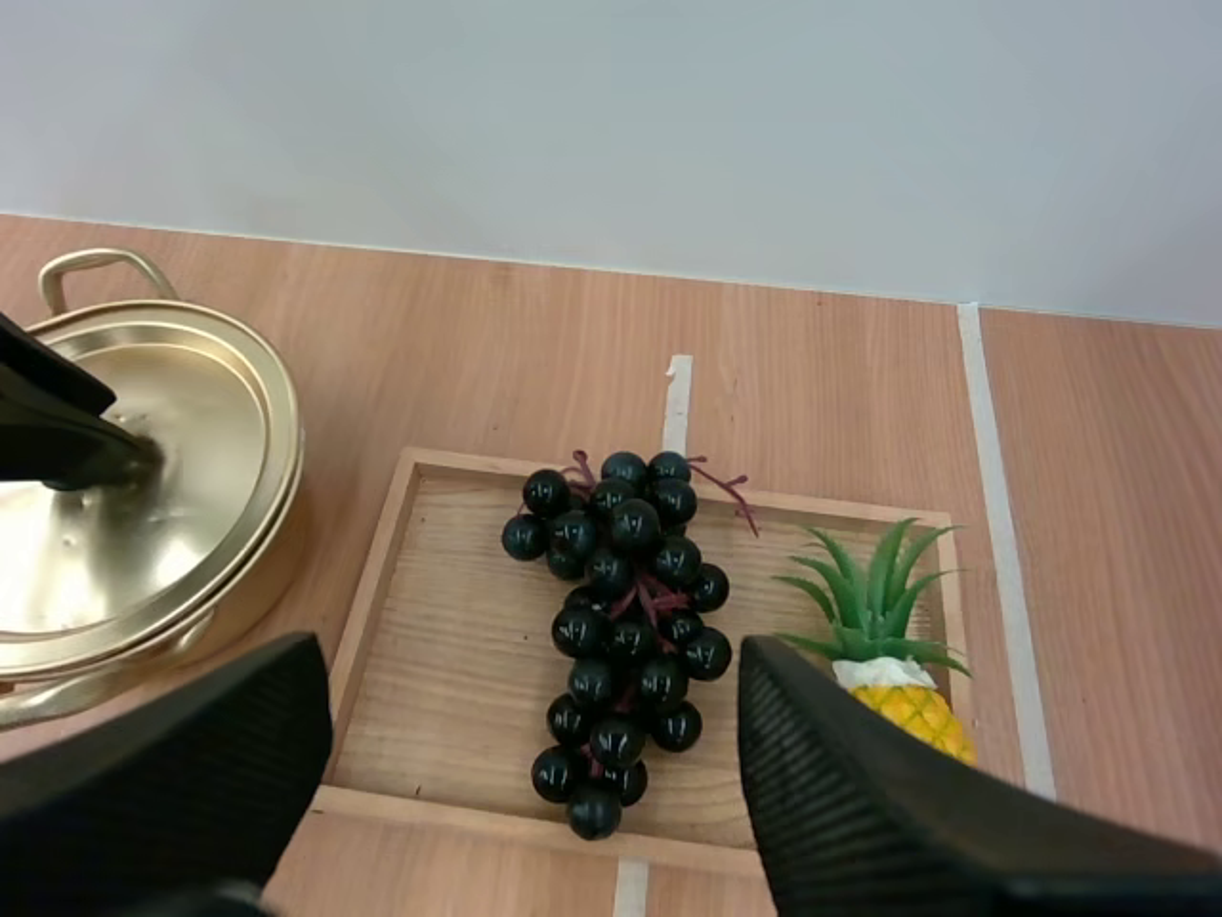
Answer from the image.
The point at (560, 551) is 1.9 inches above the table.
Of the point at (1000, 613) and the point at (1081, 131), the point at (1000, 613) is lower.
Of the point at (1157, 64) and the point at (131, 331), the point at (1157, 64) is higher.
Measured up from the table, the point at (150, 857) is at 9.7 inches.
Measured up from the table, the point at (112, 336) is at 2.8 inches.
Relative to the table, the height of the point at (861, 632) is 2.3 inches.
